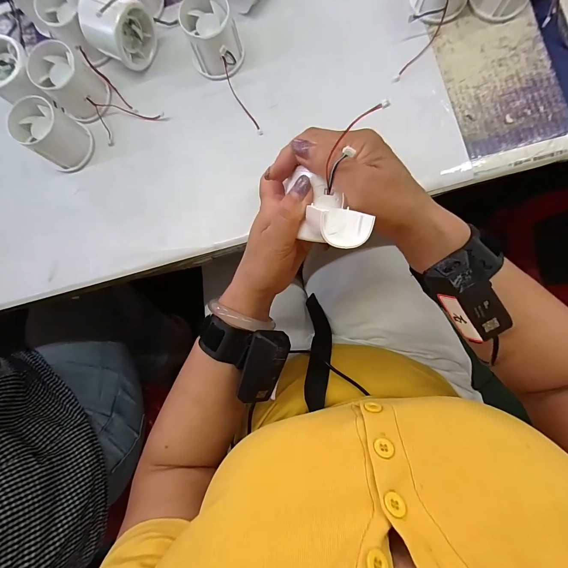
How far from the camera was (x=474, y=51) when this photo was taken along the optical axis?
312 millimetres

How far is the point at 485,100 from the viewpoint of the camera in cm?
30.8

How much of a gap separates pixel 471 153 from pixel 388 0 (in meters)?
0.190

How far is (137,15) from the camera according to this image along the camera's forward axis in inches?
12.19

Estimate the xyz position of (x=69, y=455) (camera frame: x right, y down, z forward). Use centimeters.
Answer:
(-30.7, 24.6, 43.1)

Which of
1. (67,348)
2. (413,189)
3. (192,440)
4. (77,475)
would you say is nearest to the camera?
(413,189)

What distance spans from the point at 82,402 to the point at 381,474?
1.631 feet

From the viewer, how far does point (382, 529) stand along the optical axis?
0.537ft

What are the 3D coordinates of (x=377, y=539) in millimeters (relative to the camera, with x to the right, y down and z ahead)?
(50, 136, 160)

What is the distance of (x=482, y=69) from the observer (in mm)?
310

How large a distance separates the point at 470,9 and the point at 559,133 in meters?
0.160

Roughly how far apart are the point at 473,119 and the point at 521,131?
1.84 inches

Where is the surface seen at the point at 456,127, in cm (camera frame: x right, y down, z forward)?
(17.6, -16.0, 30.6)

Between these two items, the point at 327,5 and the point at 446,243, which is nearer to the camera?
the point at 446,243

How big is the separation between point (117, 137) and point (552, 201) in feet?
3.083

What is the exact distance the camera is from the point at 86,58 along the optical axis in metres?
0.335

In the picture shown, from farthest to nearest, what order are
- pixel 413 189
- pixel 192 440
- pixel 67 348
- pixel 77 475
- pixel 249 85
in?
pixel 67 348
pixel 77 475
pixel 249 85
pixel 192 440
pixel 413 189

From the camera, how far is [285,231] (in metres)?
0.238

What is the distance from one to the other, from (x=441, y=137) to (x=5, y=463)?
62.9 cm

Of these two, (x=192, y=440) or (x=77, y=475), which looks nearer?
(x=192, y=440)

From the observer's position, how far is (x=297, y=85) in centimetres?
33.4

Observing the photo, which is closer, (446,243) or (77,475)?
(446,243)

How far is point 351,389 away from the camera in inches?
12.86
